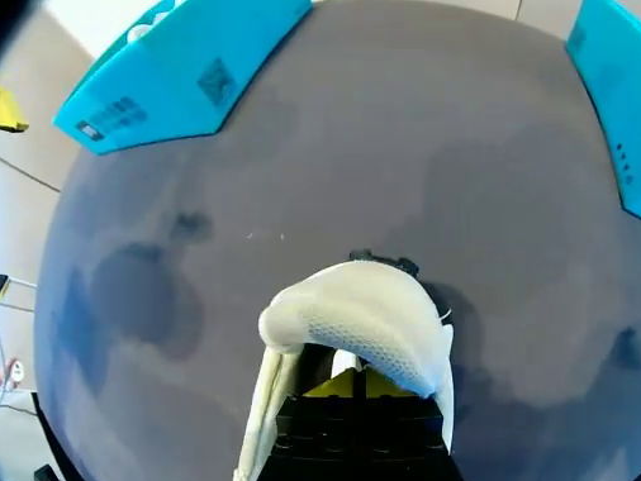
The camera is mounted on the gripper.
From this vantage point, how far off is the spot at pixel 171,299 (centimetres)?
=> Estimated at 20.7 centimetres.
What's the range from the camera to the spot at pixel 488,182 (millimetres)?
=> Looks like 166 millimetres.
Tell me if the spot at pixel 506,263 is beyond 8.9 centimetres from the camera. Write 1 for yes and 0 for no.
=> 1
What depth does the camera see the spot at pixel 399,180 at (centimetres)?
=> The spot at pixel 399,180 sits about 18.3 centimetres away.
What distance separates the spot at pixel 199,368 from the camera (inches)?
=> Around 7.1 inches.
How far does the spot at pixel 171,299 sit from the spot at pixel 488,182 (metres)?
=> I'd say 0.274 metres.
